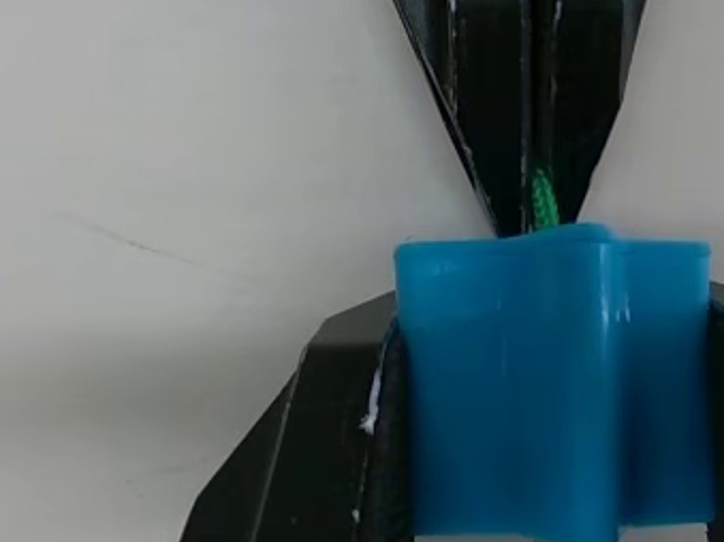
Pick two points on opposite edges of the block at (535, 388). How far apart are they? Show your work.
Actual size ≈ 2.8 cm
Edges: (411, 391), (703, 386)
Size in the image = sqrt((703 - 411)^2 + (391 - 386)^2) = 292 px
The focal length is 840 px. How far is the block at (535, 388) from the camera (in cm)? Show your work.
Depth = focal length * actual size / size in the image = 840 * 2.8 / 292 = 8.1 cm
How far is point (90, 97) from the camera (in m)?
0.100
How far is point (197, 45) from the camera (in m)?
0.102
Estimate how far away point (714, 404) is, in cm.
8.1
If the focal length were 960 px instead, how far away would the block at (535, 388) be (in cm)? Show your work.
Depth = focal length * actual size / size in the image = 960 * 2.8 / 292 = 9.2 cm
